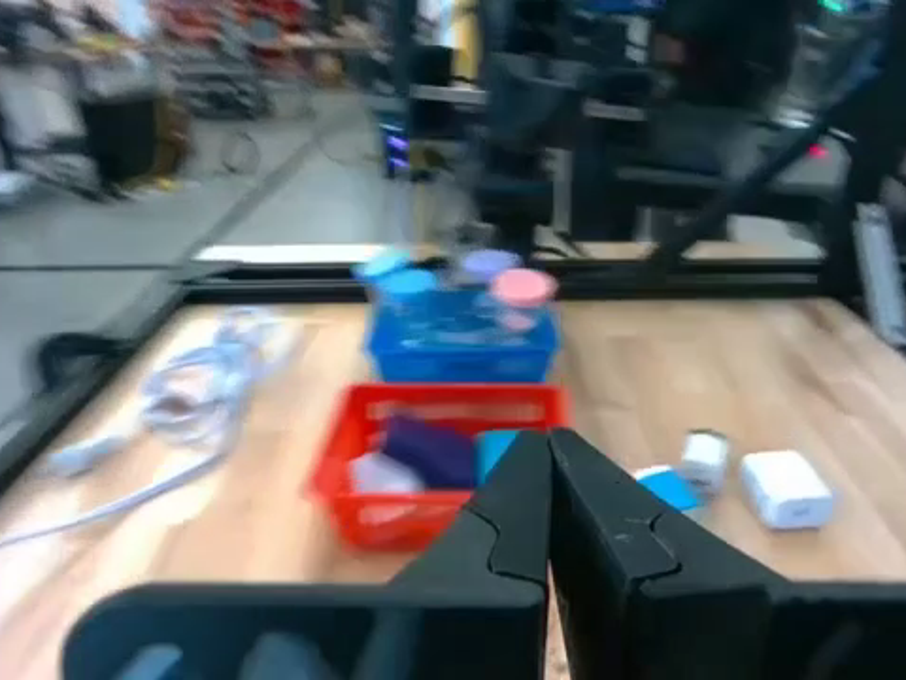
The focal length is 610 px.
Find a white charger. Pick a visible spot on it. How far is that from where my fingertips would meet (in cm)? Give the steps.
Where the fingertips would meet: at (547, 452), depth ≈ 11.0 cm
White charger: at (789, 492), depth ≈ 37.1 cm
Ahead = object depth − fingertip depth = 37.1 − 11.0 = 26.1 cm
Right of the fingertips ≈ 17.3 cm
Down from the fingertips ≈ 7.0 cm
Distance = √(ahead² + right² + down²) = √(26.1² + 17.3² + 7.0²) = 32.1 cm
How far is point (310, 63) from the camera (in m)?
4.66
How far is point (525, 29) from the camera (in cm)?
43.5
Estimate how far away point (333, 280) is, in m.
0.68
